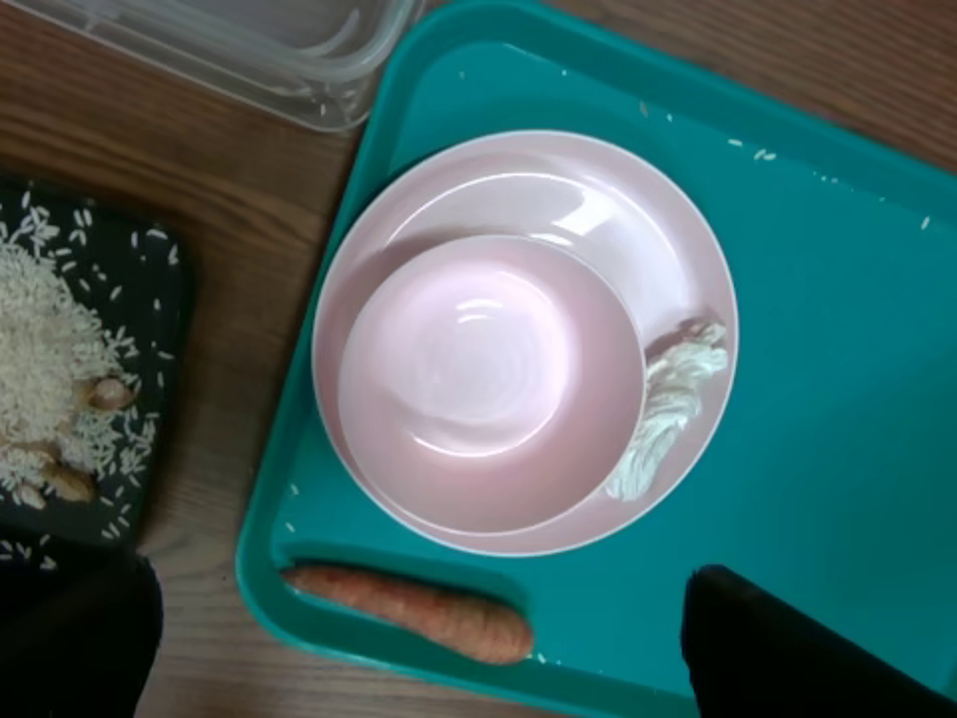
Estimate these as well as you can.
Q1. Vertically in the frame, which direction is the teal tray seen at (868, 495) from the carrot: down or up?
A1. Up.

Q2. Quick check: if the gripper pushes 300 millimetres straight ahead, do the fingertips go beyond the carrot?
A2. Yes.

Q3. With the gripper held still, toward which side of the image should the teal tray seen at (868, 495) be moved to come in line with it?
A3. Left.

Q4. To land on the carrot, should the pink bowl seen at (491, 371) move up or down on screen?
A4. Down.

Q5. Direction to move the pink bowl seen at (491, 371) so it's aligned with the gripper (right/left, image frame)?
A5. Left.

